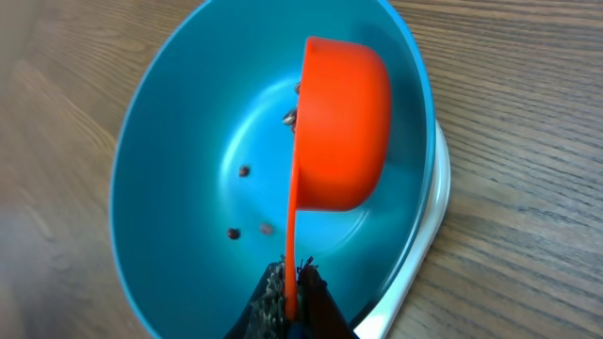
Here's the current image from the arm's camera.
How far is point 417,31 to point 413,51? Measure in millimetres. 128
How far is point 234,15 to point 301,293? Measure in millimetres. 140
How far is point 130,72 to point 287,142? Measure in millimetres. 309
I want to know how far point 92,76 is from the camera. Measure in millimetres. 446
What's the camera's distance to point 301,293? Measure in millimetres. 79
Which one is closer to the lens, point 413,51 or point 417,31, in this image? point 413,51
